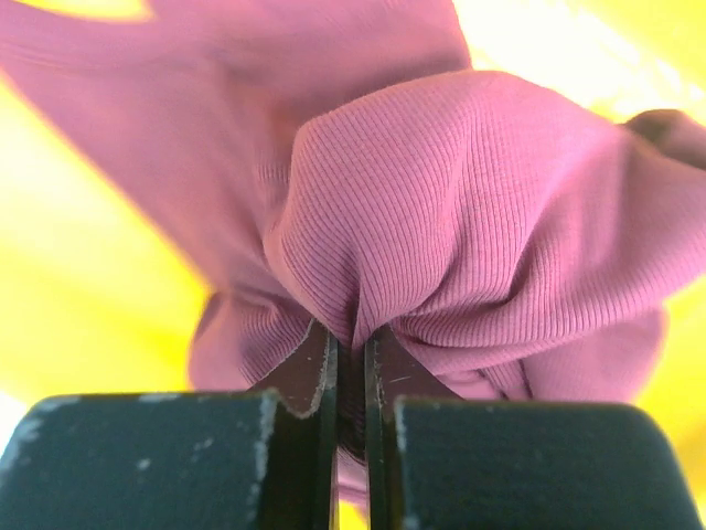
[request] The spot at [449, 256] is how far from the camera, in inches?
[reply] about 4.4 in
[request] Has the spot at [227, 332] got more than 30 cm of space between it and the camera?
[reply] nope
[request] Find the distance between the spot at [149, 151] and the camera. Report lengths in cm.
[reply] about 17.5 cm
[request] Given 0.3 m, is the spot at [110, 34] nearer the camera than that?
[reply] yep
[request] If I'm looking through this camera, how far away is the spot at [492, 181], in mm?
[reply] about 112 mm
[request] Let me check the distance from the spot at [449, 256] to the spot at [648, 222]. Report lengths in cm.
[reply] about 6.1 cm
